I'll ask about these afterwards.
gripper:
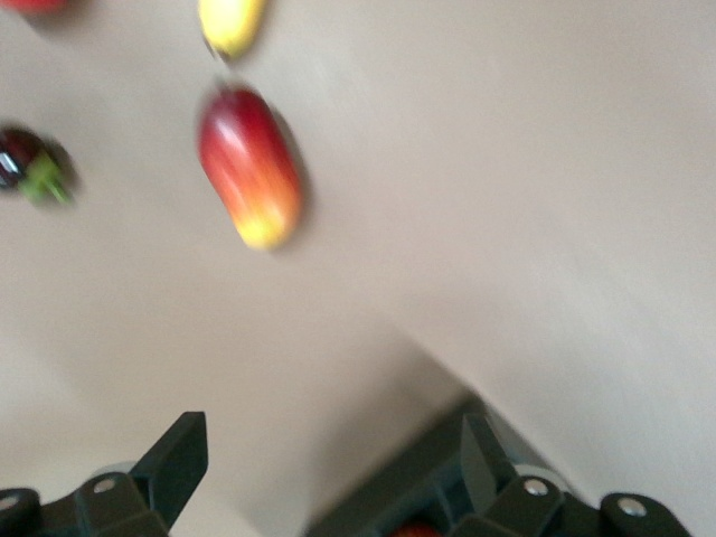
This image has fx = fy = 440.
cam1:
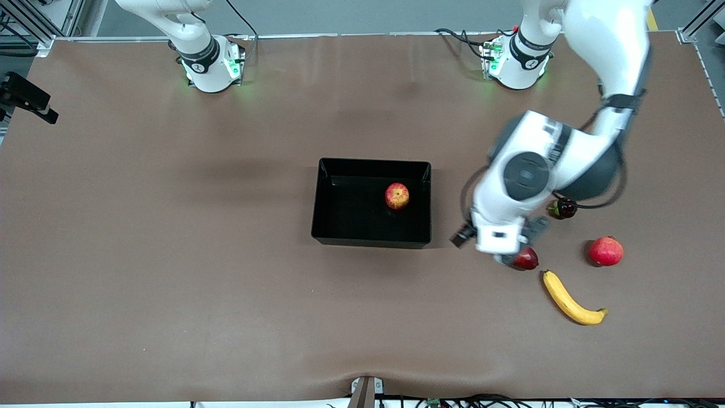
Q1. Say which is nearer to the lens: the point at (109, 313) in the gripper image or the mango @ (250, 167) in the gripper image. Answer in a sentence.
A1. From the camera's viewpoint, the closer of the point at (109, 313) in the gripper image and the mango @ (250, 167) in the gripper image is the mango @ (250, 167) in the gripper image.

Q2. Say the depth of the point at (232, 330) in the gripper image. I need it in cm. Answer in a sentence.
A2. The range from the camera to the point at (232, 330) in the gripper image is 39.8cm.

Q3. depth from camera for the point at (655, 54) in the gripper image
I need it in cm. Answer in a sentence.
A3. Relative to the camera, the point at (655, 54) in the gripper image sits at a depth of 31.8cm.

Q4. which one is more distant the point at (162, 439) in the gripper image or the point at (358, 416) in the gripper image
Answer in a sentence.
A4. Comparing the point at (162, 439) in the gripper image with the point at (358, 416) in the gripper image, the object at greater depth is the point at (358, 416) in the gripper image.

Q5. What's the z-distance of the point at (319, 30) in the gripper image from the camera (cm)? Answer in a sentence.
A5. Relative to the camera, the point at (319, 30) in the gripper image sits at a depth of 34.5cm.

